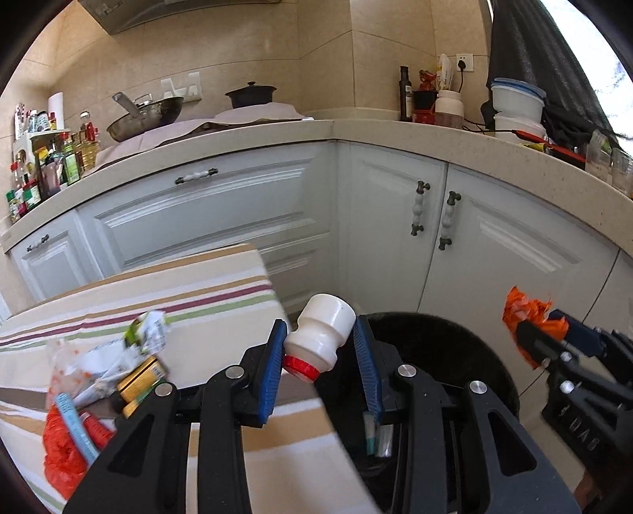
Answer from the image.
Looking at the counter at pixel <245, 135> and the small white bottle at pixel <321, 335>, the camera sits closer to the small white bottle.
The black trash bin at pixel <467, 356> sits 28.6 centimetres from the camera.
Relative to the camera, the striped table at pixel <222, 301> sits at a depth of 26.2 centimetres.
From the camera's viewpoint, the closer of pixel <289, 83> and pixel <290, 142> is pixel <290, 142>.
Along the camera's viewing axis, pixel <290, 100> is 100.6 centimetres out.
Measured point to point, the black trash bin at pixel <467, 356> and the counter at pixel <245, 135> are 66.7 centimetres apart.
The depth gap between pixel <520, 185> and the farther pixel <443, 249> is 18.6 centimetres.
